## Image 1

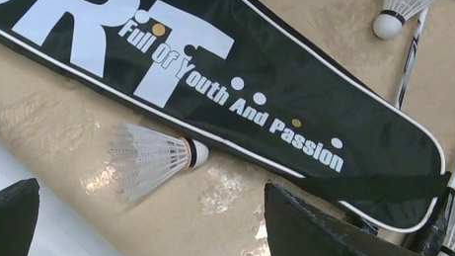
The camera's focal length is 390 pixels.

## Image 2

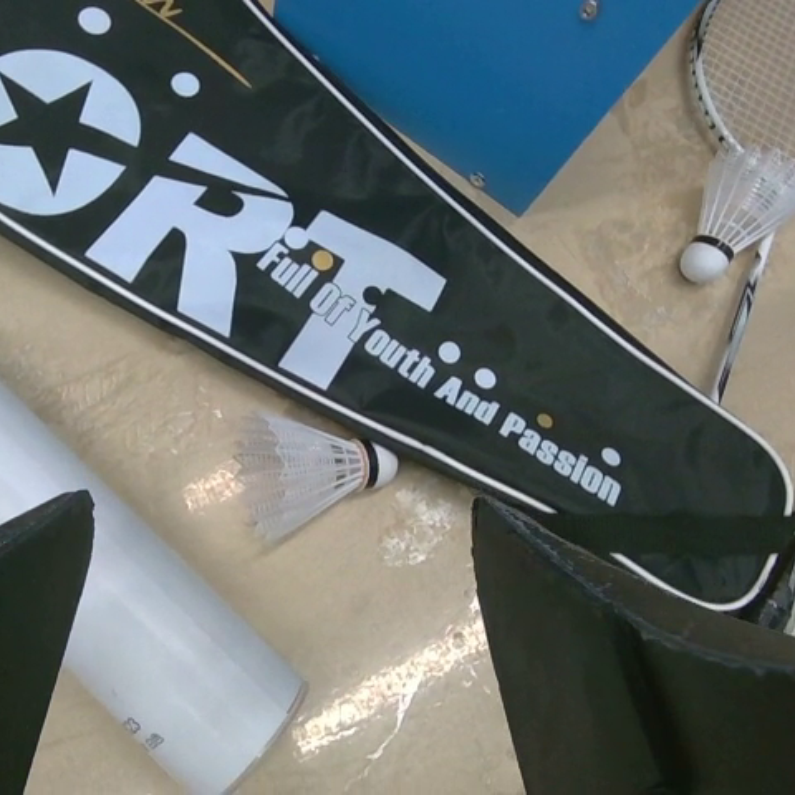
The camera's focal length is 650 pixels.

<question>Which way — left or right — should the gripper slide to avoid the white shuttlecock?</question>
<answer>left</answer>
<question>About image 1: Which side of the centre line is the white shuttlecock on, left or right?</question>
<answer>left</answer>
